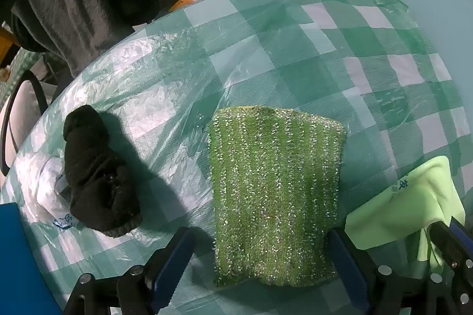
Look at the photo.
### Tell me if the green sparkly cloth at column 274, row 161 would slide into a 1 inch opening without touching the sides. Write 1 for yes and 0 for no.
0

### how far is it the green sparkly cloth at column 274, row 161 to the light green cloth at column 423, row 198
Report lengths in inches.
4.3 inches

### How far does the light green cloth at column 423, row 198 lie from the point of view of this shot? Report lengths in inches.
4.1 inches

